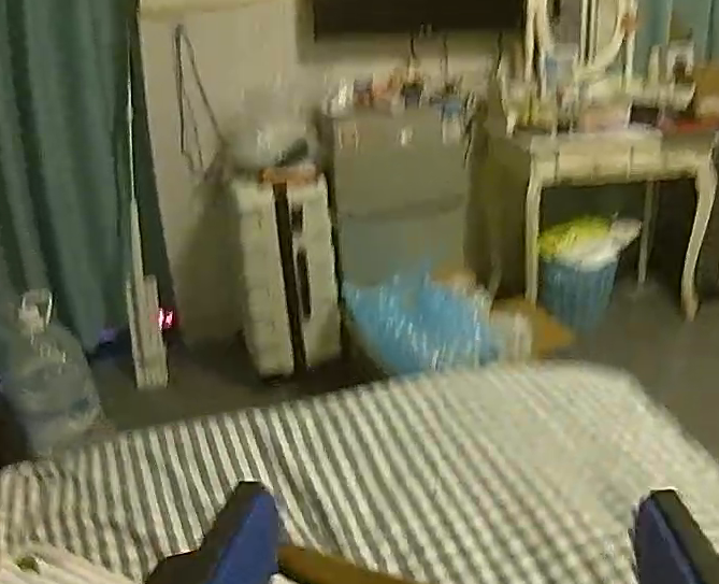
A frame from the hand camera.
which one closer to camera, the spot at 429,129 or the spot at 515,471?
the spot at 515,471
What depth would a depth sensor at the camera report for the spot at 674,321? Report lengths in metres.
2.20 m
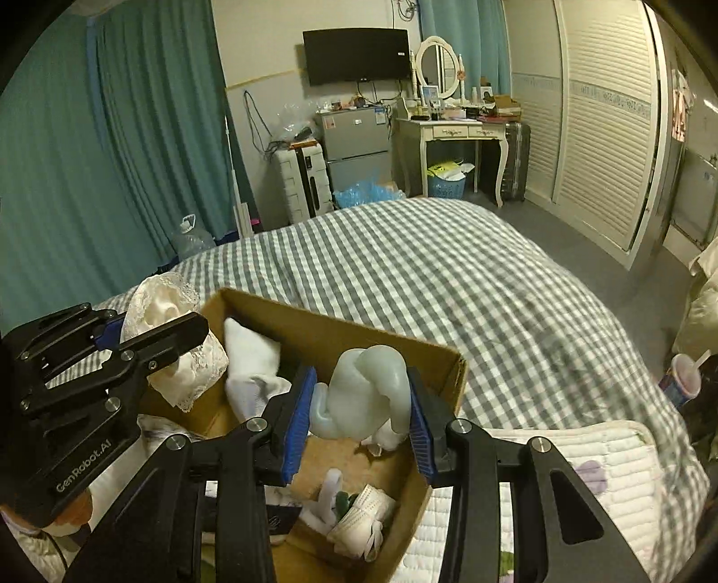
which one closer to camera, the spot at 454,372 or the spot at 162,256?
the spot at 454,372
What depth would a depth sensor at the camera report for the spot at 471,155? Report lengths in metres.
1.91 m
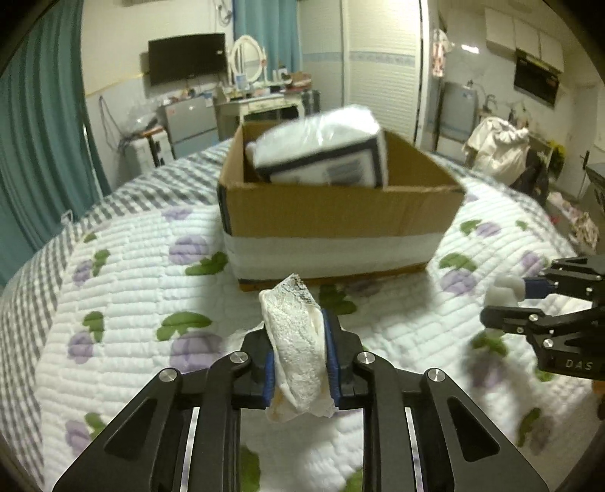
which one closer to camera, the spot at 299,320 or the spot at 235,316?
the spot at 299,320
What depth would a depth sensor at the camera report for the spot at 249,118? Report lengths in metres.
1.85 m
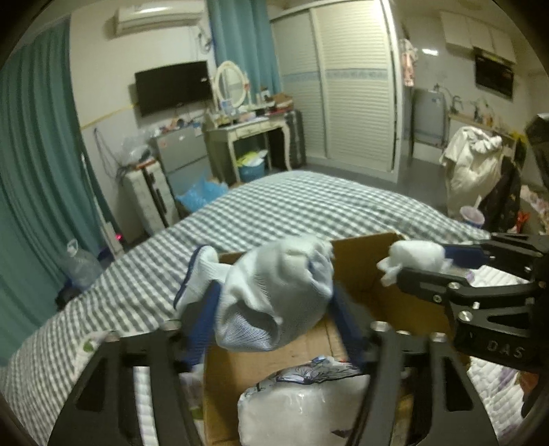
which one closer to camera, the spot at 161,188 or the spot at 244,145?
the spot at 161,188
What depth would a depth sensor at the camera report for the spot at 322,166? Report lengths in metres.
2.37 m
